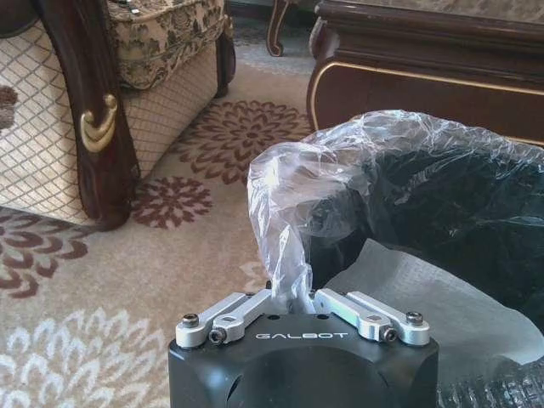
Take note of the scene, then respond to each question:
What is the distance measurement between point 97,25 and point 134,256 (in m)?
0.471

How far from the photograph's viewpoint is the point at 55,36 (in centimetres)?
54.3

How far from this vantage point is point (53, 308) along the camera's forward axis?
0.656 m

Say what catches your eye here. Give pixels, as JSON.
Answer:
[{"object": "bin", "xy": [442, 195]}, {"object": "white paper sheet", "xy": [408, 294]}]

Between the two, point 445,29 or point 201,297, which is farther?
point 201,297

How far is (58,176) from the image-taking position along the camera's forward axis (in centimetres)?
65.6

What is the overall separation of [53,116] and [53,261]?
328 mm

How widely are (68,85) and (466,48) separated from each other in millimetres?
690

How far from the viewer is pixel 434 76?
0.601 m

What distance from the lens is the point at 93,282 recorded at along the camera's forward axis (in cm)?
70.6

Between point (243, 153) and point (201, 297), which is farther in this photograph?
point (243, 153)

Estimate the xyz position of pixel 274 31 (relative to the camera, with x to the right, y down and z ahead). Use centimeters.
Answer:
(0.3, -95.3, 178.7)

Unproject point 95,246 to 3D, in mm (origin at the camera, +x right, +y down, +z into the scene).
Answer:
(-415, 89, 777)

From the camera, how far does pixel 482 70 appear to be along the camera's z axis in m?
0.576

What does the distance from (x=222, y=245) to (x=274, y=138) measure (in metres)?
0.525

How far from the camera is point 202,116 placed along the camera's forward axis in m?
1.284

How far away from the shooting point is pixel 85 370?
574 millimetres

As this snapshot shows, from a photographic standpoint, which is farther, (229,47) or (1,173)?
(229,47)
